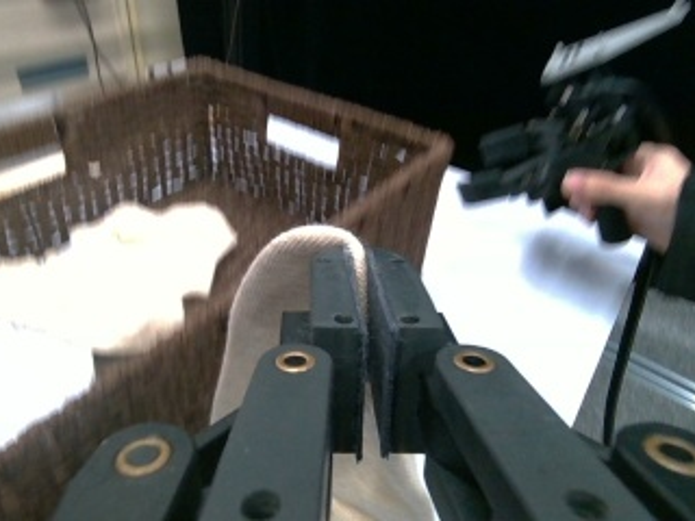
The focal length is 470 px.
Where in the image do you see the basket, and how far from the camera (in mm)? Don't guess: give "NOT_FOUND" if it isn't shown.
(x=392, y=185), 284 millimeters

Is the point at (x=161, y=268) at a shallower depth than the point at (x=444, y=44)? Write 1 for yes and 0 for no.
1

